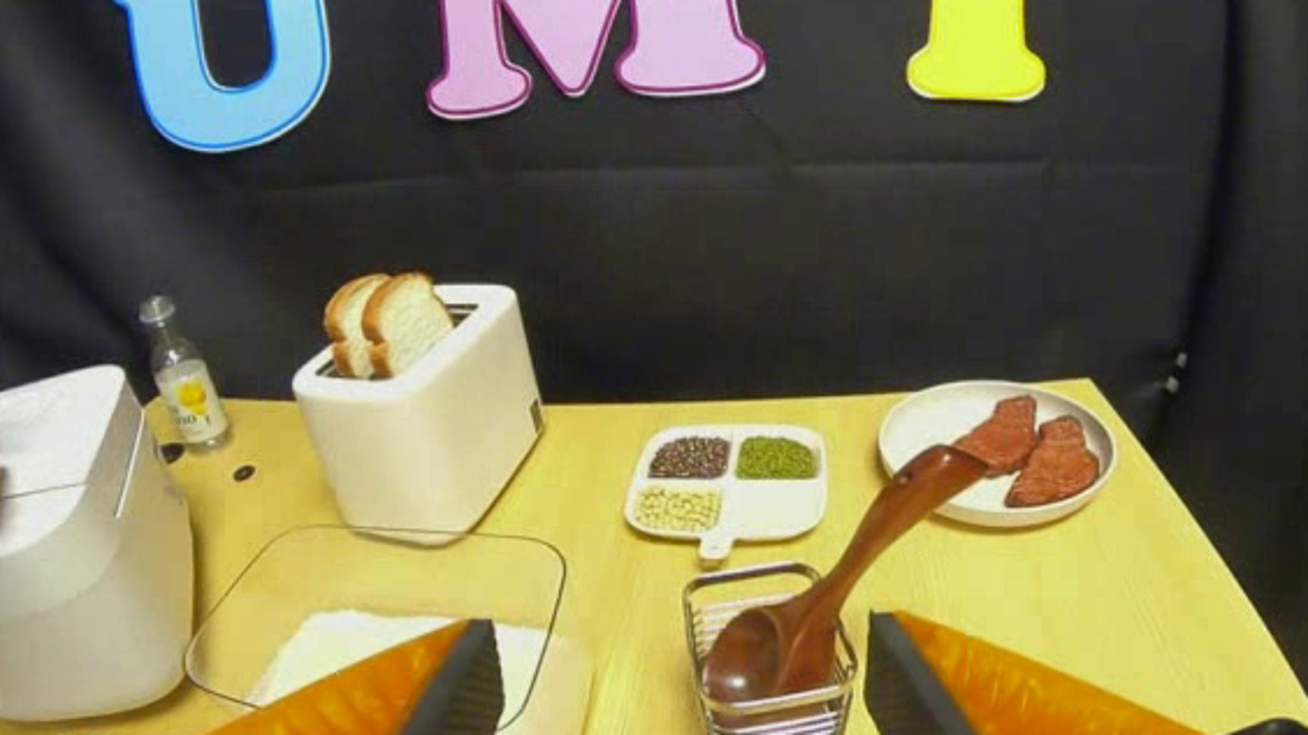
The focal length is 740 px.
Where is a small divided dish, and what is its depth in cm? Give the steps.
Pixel: (696, 499)
Edges: (627, 495), (826, 495)
Apparent size = 826 − 627 = 199 px
Actual size ≈ 15.8 cm
Distance = focal length × actual size / apparent size = 740 × 15.8 / 199 = 58.8 cm
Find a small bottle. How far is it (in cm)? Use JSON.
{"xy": [170, 355], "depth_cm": 64.9}
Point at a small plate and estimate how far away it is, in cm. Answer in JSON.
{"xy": [933, 413], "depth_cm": 64.2}
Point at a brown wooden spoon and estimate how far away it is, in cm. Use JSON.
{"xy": [768, 657], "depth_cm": 31.6}
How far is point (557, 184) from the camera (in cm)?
76.3
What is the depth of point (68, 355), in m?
0.835
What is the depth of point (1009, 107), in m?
0.717
